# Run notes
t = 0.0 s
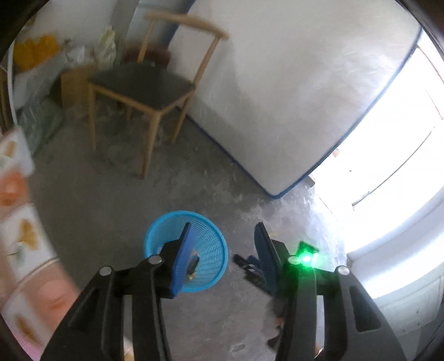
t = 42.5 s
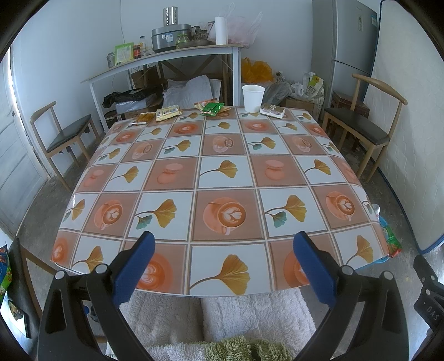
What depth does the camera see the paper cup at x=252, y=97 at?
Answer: 48.2 centimetres
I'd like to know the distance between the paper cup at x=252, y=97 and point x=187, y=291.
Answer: 52.9 centimetres
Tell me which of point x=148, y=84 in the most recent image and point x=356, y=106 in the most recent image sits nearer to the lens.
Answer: Point x=356, y=106 in the most recent image
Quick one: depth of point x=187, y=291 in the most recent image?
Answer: 16.5 centimetres
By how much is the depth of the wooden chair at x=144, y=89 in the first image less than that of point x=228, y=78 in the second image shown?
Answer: 96.2 centimetres
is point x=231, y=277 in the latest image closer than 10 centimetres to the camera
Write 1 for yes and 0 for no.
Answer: 0
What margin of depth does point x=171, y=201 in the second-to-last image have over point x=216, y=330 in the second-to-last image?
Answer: 25.8 centimetres
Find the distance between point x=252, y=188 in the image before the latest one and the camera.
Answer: 108.8 centimetres
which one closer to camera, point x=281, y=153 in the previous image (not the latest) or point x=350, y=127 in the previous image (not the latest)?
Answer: Point x=350, y=127 in the previous image (not the latest)
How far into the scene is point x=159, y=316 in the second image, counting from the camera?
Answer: 19.6 centimetres
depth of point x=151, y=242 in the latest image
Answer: 9.8 centimetres
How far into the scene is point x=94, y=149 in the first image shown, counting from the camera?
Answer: 70.0 centimetres
